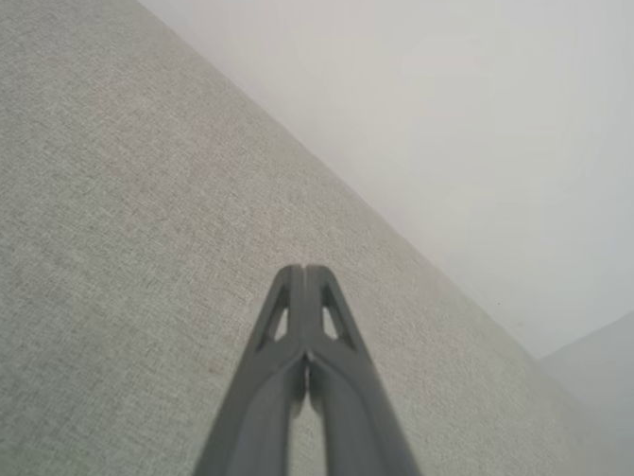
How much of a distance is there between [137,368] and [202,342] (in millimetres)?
34

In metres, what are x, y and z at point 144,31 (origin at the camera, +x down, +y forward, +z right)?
(-0.171, 0.366, -0.144)

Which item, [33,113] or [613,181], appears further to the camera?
[613,181]

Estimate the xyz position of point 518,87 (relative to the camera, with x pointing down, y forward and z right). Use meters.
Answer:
(-0.192, 0.574, 0.255)

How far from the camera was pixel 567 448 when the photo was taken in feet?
1.36

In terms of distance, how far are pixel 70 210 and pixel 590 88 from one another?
601 mm

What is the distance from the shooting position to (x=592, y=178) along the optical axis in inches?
25.41

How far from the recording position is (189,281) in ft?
0.77

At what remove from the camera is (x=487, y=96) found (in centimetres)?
58.7

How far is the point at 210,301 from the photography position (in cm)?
23.7

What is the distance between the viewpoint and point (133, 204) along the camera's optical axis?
241 mm

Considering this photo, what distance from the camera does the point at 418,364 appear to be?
0.33 metres

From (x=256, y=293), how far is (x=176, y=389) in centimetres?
7.5

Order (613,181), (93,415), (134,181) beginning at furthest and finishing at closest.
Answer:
(613,181) > (134,181) > (93,415)

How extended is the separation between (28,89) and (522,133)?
1.892ft

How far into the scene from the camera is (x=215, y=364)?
0.22 meters

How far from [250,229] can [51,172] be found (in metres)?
0.12

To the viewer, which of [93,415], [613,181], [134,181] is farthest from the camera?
[613,181]

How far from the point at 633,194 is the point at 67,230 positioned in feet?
2.37

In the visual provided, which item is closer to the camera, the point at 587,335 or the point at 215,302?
the point at 215,302

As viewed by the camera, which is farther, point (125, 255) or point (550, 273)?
point (550, 273)

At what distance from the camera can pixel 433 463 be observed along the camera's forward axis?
10.96 inches

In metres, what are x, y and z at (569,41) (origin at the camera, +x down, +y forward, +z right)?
(-0.234, 0.529, 0.299)
